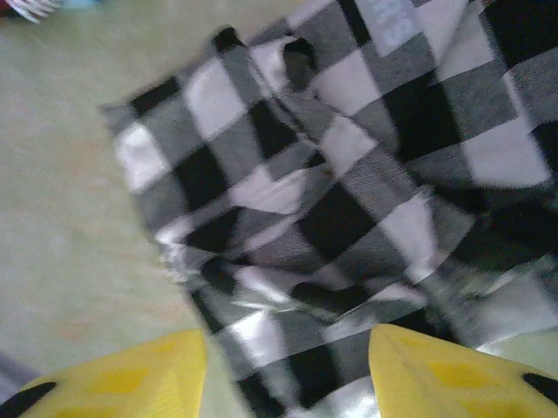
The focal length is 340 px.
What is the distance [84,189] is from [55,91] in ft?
0.401

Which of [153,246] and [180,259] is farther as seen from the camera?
[153,246]

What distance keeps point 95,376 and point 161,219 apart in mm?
201

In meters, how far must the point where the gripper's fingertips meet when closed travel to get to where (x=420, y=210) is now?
0.113

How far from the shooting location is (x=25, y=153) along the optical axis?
425 millimetres

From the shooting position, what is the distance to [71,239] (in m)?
0.395

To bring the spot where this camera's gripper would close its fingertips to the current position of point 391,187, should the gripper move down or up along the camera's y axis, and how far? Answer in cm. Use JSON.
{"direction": "up", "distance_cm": 4.8}

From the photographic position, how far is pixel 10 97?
0.430 meters

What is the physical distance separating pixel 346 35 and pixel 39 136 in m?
0.387

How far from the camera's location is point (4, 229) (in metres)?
0.462

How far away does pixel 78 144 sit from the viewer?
1.235ft

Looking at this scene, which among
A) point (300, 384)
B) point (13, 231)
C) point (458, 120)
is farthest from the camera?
point (13, 231)

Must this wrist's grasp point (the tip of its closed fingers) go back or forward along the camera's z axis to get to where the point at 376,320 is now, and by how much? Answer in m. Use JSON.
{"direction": "forward", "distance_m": 0.101}

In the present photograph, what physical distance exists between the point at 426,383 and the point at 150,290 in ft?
1.072

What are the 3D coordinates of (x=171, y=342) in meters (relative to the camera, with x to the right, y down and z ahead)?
(-0.026, 0.032, 0.081)

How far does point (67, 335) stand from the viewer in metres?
0.414

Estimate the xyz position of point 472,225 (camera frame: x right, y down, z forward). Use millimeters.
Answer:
(99, 9, 175)

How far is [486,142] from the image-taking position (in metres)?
0.195

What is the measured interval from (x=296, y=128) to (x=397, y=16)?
9.1 centimetres

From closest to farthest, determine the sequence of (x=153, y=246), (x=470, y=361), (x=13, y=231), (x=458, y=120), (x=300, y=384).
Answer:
(x=470, y=361), (x=458, y=120), (x=300, y=384), (x=153, y=246), (x=13, y=231)

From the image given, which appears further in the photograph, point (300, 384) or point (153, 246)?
point (153, 246)

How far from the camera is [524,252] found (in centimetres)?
17.3

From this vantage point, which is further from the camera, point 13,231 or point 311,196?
point 13,231

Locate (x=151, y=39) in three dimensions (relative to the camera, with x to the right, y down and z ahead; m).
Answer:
(-0.123, -0.160, 0.317)

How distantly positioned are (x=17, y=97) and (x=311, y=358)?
470mm

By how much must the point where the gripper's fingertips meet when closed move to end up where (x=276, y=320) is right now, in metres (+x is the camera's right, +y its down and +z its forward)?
(-0.005, 0.043, 0.149)

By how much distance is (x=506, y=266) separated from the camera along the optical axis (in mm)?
181
